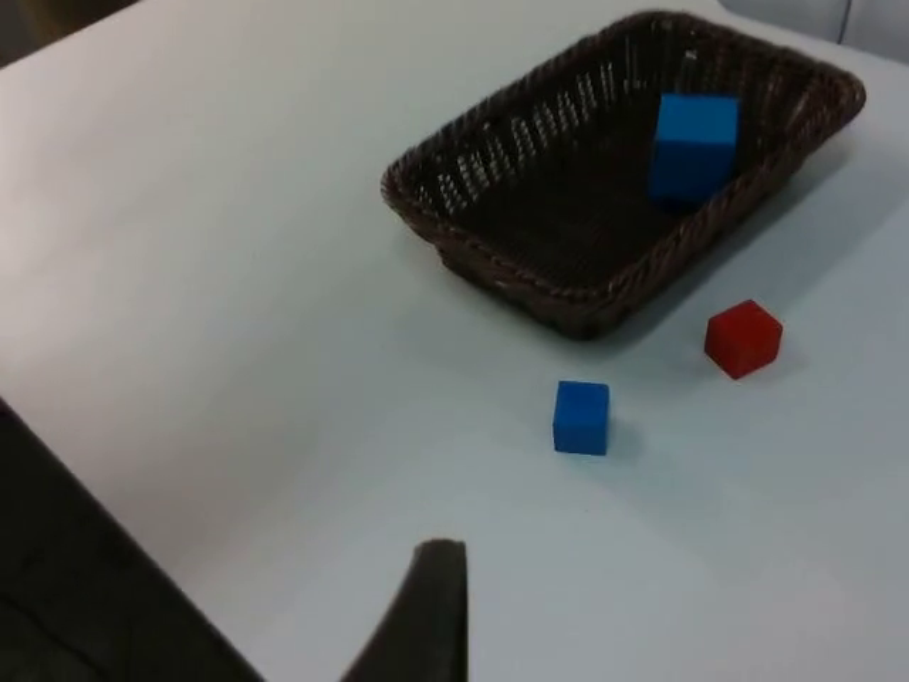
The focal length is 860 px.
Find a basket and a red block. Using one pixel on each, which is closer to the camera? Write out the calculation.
Basket: pixel (526, 192), depth ≈ 61.9 cm
Red block: pixel (743, 334), depth ≈ 49.0 cm
Compare the depths: 49.0 < 61.9
Answer: red block
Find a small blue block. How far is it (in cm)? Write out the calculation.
Position in the image: (583, 404)
Edges: (578, 452), (584, 382)
Size in pixels = sqrt((584 - 578)^2 + (452 - 382)^2) = 70 px
Actual size ≈ 3.8 cm
Distance = focal length * actual size / size in pixels = 860 * 3.8 / 70 = 46.7 cm
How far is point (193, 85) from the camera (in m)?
0.788
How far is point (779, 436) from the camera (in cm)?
47.4
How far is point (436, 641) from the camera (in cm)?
8.7
